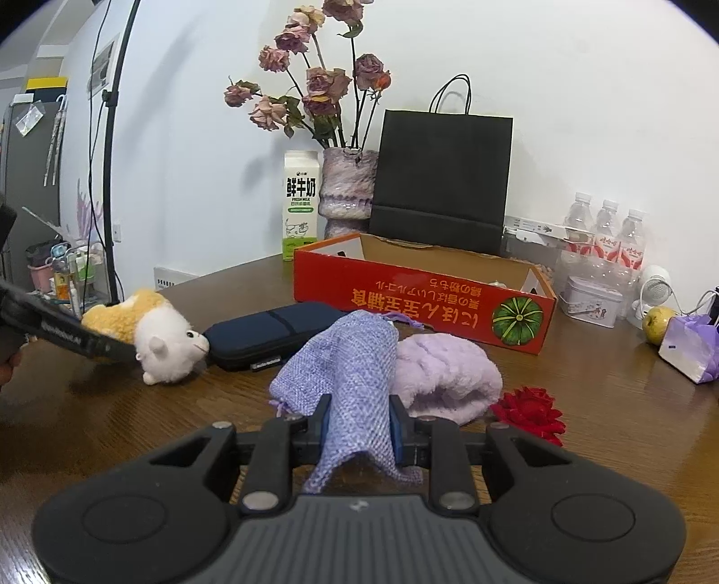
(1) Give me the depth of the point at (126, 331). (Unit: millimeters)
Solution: around 244 mm
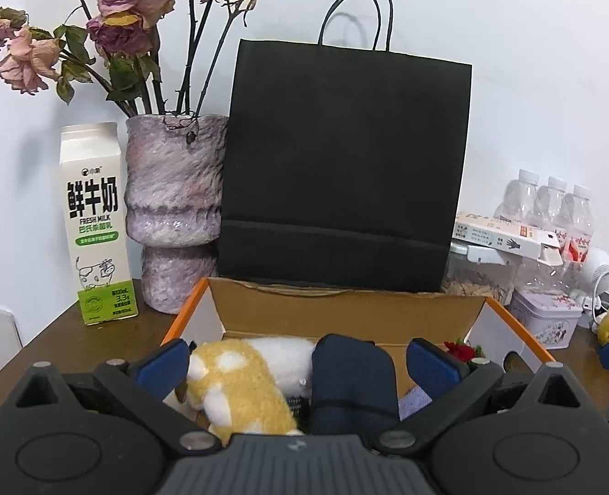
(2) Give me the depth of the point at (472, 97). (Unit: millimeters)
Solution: around 412 mm
